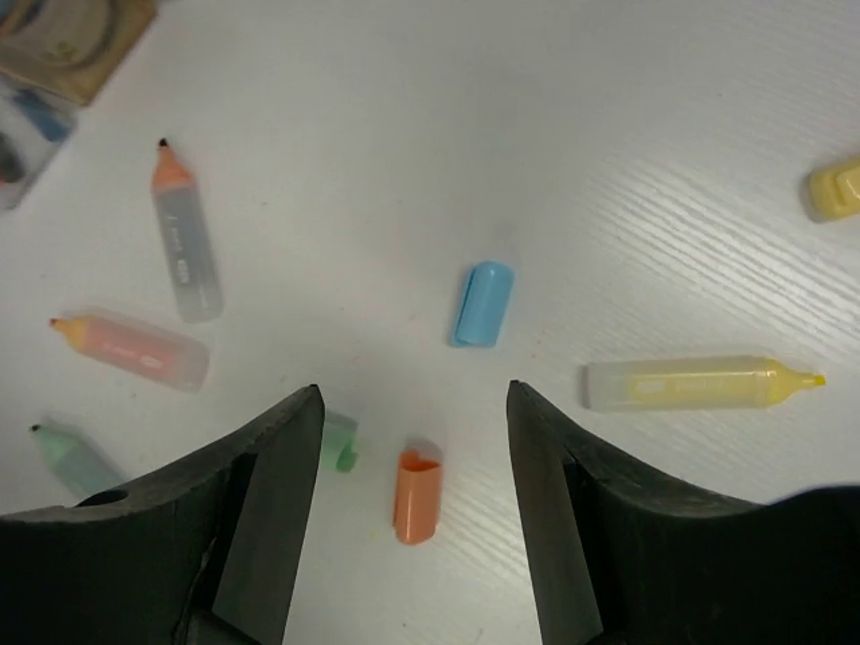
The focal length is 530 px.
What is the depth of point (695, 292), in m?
0.259
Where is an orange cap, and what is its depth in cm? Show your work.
Pixel: (419, 476)
Edges: (413, 545), (422, 458)
Size in pixels = sqrt((422 - 413)^2 + (545 - 458)^2) = 87 px
True size ≈ 4.4 cm
Distance from the camera = focal length * true size / size in pixels = 530 * 4.4 / 87 = 26.8 cm
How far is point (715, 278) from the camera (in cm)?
25.7
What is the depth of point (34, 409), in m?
0.332
